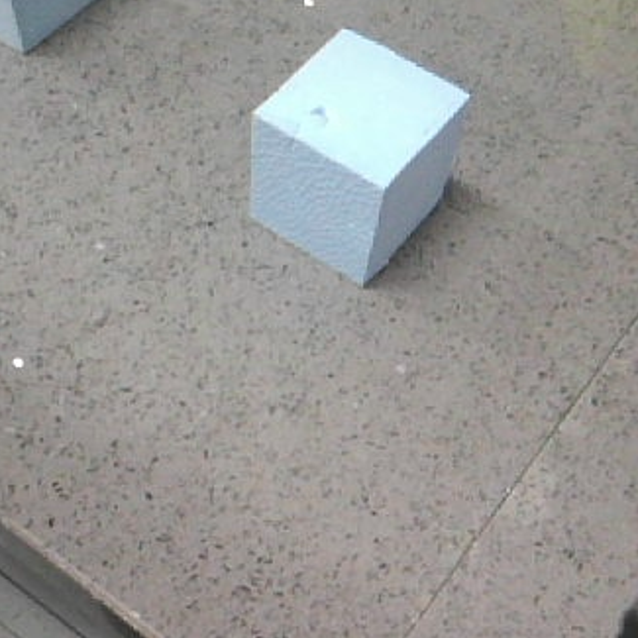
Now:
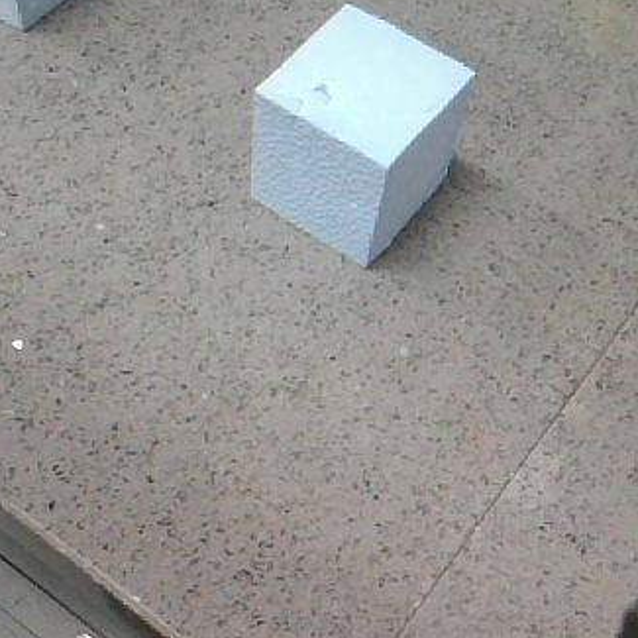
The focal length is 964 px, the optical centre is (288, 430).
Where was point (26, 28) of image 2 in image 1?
[27, 51]
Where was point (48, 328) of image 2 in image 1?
[48, 347]
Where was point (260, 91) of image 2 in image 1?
[258, 113]
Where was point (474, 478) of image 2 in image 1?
[471, 493]
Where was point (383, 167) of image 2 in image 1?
[380, 188]
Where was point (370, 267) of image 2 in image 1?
[367, 286]
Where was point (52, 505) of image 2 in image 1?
[51, 522]
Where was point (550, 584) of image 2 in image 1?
[547, 599]
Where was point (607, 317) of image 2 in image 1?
[602, 334]
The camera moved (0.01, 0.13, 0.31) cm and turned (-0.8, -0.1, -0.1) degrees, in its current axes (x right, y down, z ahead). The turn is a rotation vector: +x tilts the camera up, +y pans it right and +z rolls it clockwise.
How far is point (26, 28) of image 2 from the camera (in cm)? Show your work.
Same point in image 1: (27, 51)
Lens distortion: small
With the camera's turn undone = (27, 51) rotated by (0.8, 0.1, 0.1) degrees = (28, 35)
Disparity in y = 35 - 28 = 7 px, too small to triangulate
Estimated depth ≈ 44.1 cm
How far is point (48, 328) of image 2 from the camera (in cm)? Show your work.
Same point in image 1: (48, 347)
Lens distortion: small
With the camera's turn undone = (48, 347) rotated by (0.8, 0.1, 0.1) degrees = (50, 333)
Disparity in y = 333 - 328 = 5 px, too small to triangulate
Estimated depth ≈ 37.0 cm
